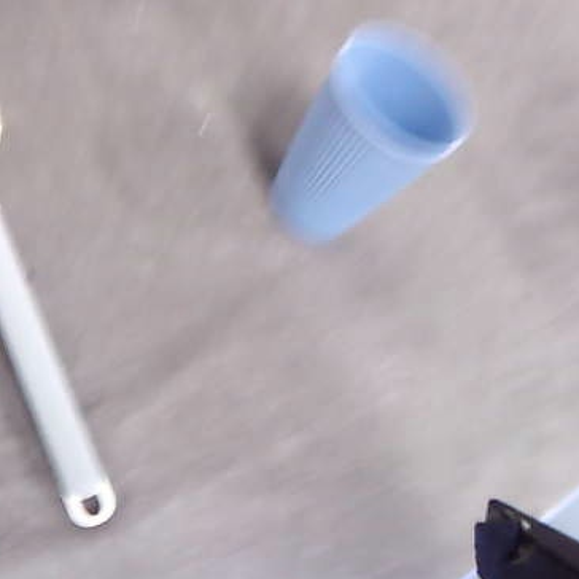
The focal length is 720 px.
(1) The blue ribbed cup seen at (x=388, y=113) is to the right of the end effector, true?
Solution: yep
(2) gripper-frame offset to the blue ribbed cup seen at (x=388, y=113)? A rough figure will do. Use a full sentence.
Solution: In the end effector's own frame, reaching the blue ribbed cup seen at (x=388, y=113) takes a move of 3 in to the right, 3 in up and 13 in forward.
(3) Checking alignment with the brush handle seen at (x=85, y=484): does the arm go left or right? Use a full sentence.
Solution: The brush handle seen at (x=85, y=484) is positioned to the gripper's left.
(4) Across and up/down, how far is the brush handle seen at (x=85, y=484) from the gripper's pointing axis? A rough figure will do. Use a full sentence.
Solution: In the gripper frame, pointing the fingers straight at the brush handle seen at (x=85, y=484) calls for a shift of 3 in to the left and 4 in down.
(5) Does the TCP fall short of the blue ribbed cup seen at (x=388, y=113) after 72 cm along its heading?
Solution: nope
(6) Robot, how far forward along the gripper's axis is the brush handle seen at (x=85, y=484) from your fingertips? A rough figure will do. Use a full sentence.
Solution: Depth-wise, along the approach, the brush handle seen at (x=85, y=484) lies in front of the fingers by 7 in.
